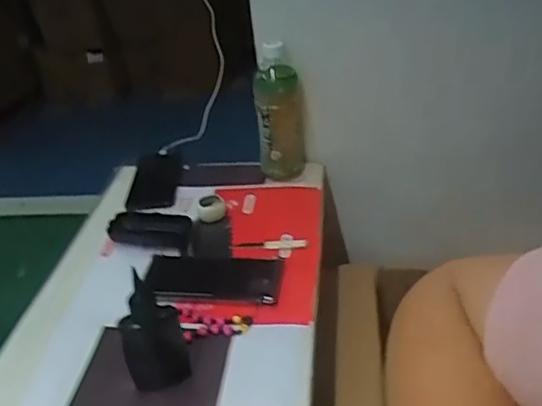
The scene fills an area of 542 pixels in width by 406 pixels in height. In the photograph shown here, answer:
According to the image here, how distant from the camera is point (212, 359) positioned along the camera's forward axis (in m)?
0.572

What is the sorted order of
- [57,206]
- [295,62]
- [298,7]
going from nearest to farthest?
[298,7] → [295,62] → [57,206]

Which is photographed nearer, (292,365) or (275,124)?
(292,365)

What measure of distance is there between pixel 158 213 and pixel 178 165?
0.168 metres

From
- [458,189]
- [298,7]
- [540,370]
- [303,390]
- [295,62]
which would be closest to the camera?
[540,370]

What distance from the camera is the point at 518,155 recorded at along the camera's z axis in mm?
619

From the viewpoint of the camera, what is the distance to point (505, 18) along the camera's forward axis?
330 mm

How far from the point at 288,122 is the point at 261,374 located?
0.393 metres

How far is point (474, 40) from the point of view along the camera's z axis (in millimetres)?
352

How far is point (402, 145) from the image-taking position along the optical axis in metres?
0.600

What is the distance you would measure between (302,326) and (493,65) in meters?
0.329

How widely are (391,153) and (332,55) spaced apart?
0.421ft

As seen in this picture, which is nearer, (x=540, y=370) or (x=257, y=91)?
(x=540, y=370)

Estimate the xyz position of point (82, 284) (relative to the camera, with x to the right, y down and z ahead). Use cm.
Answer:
(-24.5, 10.7, 72.9)

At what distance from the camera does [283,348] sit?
0.585m

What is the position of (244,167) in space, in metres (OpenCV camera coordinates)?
(-0.042, -0.055, 0.884)

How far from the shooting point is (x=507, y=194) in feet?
2.304

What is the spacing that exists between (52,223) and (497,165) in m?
0.692

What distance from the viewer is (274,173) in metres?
0.856

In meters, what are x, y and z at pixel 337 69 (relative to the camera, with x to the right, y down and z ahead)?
(0.078, -0.156, 0.653)

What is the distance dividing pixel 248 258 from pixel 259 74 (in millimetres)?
252

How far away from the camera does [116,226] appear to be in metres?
0.750

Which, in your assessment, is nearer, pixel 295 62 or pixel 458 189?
pixel 458 189
